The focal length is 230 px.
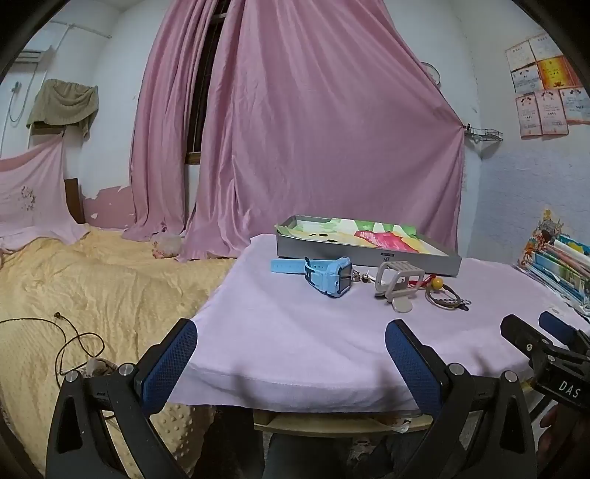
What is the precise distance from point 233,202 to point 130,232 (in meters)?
1.009

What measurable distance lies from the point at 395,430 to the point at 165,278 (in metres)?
0.949

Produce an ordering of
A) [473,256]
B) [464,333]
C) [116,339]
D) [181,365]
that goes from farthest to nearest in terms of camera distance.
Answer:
1. [473,256]
2. [116,339]
3. [464,333]
4. [181,365]

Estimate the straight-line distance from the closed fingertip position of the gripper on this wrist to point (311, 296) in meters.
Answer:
0.130

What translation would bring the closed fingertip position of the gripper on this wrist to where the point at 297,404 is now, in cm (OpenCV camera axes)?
(0.4, 7.7, 1.4)

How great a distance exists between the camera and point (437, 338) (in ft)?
0.609

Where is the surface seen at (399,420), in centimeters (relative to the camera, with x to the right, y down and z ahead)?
(9.5, 14.5, 14.4)

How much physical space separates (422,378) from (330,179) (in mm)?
1162

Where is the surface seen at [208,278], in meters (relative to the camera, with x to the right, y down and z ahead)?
(-0.314, 0.083, 0.808)

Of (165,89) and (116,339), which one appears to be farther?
(165,89)

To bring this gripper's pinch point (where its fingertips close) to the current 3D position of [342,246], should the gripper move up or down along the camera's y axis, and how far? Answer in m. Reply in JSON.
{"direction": "up", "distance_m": 0.050}

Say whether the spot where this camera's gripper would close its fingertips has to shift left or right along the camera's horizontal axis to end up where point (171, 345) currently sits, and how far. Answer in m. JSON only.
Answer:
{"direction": "left", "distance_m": 0.049}

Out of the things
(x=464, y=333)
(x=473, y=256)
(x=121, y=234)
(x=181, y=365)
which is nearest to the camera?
(x=181, y=365)

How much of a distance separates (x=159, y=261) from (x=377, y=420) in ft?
3.868

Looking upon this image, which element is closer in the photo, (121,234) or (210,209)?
(210,209)

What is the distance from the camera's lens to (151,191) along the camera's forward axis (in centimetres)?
139.6

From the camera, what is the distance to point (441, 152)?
1.021m

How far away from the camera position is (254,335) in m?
0.186

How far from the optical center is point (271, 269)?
1.043 feet

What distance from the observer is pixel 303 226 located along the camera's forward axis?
57.1 centimetres

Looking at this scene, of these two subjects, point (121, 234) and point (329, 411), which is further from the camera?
point (121, 234)

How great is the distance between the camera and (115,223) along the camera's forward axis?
5.028 feet

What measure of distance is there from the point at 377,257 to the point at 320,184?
87.2cm

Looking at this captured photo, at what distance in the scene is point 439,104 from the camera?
35.21 inches

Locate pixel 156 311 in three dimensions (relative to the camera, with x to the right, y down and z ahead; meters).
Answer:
(-0.410, 0.167, 0.582)

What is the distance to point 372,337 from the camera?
0.191 metres

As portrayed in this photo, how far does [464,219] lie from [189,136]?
192.5cm
